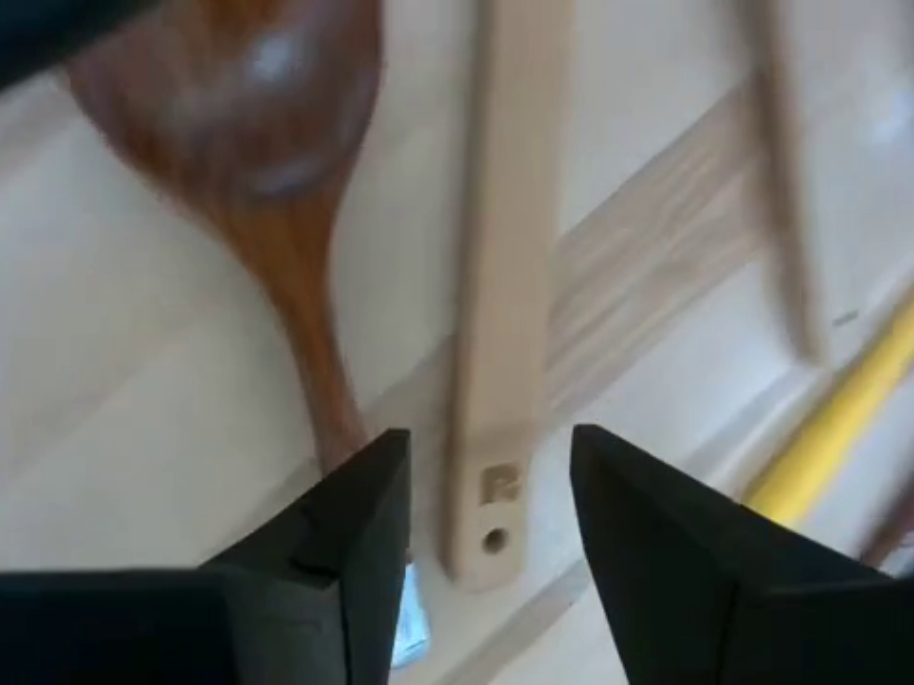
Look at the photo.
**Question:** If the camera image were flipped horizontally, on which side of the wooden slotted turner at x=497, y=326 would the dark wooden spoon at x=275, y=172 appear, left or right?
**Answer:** right

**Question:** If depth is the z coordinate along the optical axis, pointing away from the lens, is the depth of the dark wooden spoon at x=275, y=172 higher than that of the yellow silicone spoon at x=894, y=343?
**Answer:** no

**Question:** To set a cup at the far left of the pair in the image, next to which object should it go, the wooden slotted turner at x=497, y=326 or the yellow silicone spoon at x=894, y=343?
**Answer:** the wooden slotted turner

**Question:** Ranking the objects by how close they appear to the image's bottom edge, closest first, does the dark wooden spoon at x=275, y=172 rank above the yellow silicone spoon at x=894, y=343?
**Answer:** no

